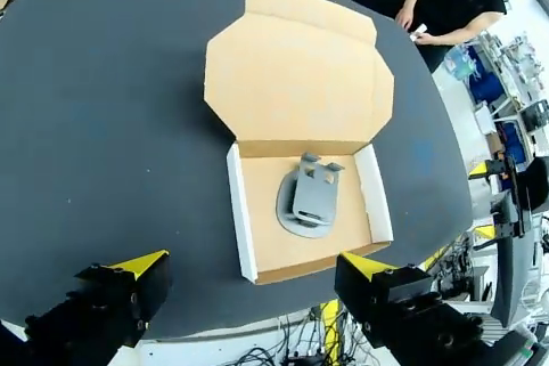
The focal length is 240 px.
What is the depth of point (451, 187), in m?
0.420
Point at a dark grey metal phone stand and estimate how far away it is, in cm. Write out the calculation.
Pixel: (306, 193)
Edge pixels: (279, 188), (334, 202)
Span in pixels = sqrt((334 - 279)^2 + (202 - 188)^2) = 57 px
Actual span ≈ 7.0 cm
Distance from the camera = focal length * actual span / span in pixels = 240 * 7.0 / 57 = 29.5 cm
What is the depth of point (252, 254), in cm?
21.7
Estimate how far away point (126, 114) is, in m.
0.261
